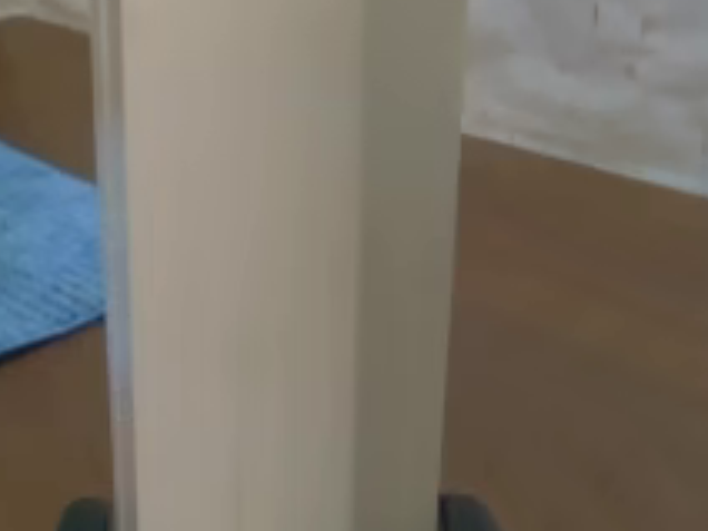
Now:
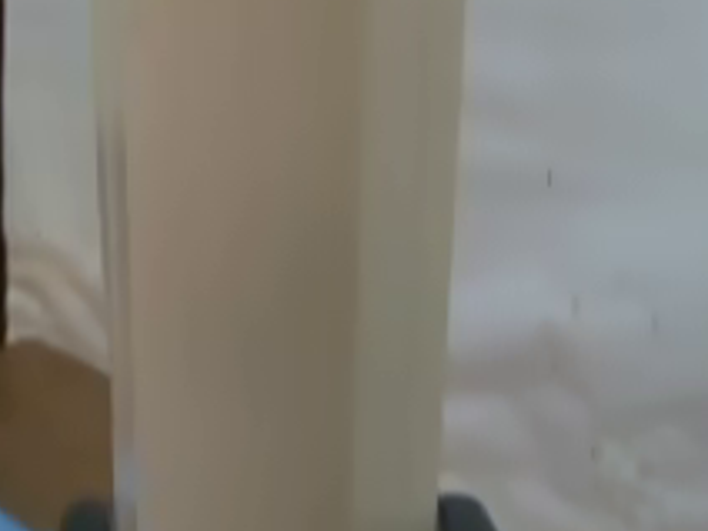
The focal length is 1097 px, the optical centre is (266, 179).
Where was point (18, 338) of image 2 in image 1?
[5, 17]
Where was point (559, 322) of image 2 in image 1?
out of view
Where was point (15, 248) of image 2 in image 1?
out of view
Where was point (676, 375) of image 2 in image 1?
out of view
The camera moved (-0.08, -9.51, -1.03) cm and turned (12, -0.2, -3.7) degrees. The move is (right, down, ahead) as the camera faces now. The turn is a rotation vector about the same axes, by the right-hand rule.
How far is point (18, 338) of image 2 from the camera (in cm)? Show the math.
In image 1: (5, 17)
Lens distortion: small
With the camera's turn undone = (5, 17) rotated by (-12, 0.2, 3.7) degrees = (15, 232)
Parallax in y = 232 − 338 = -106 px
Pixels from centre = 232 − 179 = 53 px
Depth = (focal length × move down − pixels from centre × move ahead) ÷ parallax = (1097 × (-9.51) − 53 × (-1.03)) ÷ (-106) = (-10432.47 − (-54.59)) ÷ (-106) = -10377.88 ÷ (-106) = 97.9 cm
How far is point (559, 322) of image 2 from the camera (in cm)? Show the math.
In image 1: out of view, so can't triangulate
Estimated depth ≈ 57.2 cm
